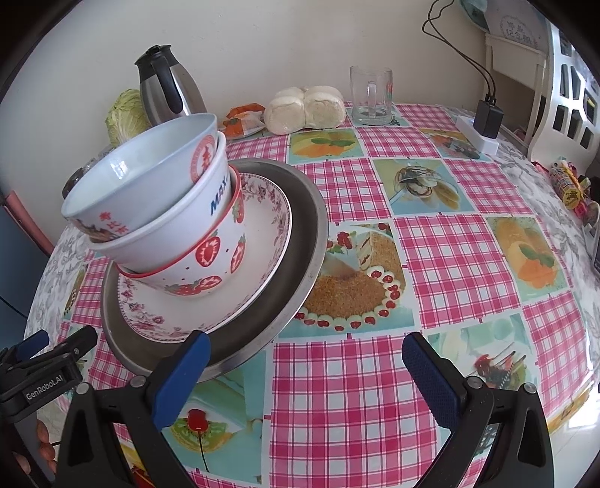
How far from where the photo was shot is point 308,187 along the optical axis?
182mm

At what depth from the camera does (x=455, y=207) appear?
0.746 feet

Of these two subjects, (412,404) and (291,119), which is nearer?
(412,404)

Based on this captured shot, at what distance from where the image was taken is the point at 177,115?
0.328 m

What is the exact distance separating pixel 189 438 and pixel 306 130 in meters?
0.471

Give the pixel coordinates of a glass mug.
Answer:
[371,95]

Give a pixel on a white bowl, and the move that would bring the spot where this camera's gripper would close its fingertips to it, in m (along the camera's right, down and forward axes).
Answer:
[180, 217], offset (-0.061, -0.059, -0.032)

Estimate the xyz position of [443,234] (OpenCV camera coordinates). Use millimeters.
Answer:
(148, -31, 210)

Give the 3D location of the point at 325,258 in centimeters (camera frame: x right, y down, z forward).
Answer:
(2.0, -0.5, 21.5)

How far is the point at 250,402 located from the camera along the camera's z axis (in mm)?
151

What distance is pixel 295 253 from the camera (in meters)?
0.155

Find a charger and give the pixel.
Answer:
(483, 127)

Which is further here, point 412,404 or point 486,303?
point 486,303

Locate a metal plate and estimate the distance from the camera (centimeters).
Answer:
(303, 225), 16.4 centimeters

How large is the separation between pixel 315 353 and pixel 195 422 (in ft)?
0.391

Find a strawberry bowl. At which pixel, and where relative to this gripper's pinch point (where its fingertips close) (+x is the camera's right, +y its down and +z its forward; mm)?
(210, 262), offset (-59, -37, 4)

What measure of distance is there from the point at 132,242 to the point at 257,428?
0.491 ft

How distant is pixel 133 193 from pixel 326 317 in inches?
6.30

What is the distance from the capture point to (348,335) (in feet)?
0.567

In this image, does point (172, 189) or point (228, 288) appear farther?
point (228, 288)

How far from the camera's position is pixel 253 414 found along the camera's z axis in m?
0.145

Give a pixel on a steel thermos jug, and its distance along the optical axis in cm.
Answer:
[164, 89], 24.6 cm

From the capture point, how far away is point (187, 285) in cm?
13.6
